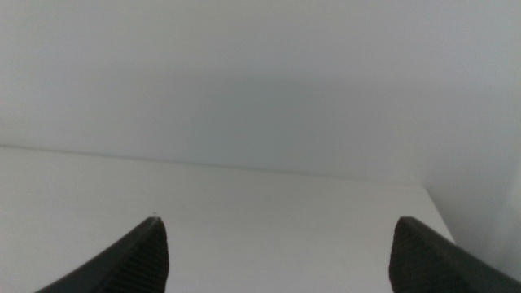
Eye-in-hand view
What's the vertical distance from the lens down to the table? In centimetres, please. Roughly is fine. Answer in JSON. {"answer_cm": 29}
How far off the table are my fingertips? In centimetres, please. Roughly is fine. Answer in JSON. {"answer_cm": 22}
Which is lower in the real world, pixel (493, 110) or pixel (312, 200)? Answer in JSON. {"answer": "pixel (312, 200)"}
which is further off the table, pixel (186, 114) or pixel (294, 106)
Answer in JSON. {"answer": "pixel (294, 106)"}
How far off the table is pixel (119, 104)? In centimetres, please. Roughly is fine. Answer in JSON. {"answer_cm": 10}
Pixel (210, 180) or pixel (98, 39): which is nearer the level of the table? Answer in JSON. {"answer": "pixel (210, 180)"}
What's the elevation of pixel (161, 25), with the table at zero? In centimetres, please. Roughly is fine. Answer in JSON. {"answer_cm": 24}
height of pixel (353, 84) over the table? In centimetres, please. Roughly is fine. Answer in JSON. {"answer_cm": 17}
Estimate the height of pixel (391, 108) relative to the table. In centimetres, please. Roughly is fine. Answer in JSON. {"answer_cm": 13}
